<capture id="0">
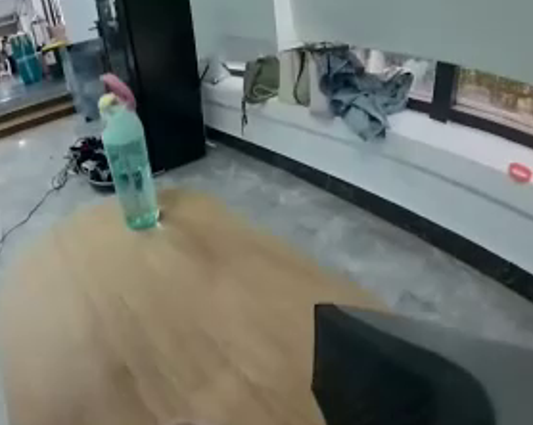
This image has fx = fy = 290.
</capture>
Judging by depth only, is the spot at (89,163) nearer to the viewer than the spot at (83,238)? No
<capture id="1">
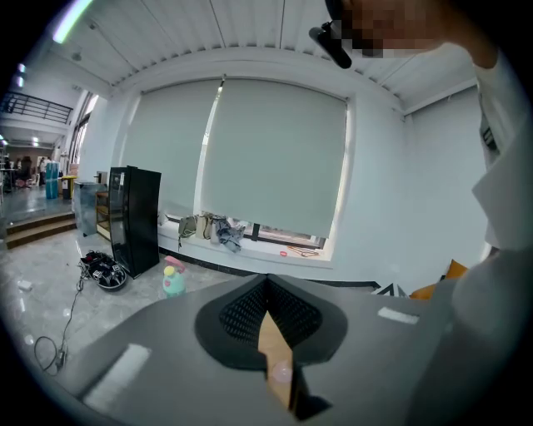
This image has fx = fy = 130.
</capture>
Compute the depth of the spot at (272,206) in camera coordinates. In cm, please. 148.1cm
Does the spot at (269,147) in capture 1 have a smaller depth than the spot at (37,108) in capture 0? Yes
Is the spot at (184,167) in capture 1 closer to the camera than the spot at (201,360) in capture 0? No
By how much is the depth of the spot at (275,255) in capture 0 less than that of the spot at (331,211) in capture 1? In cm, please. 93.8cm
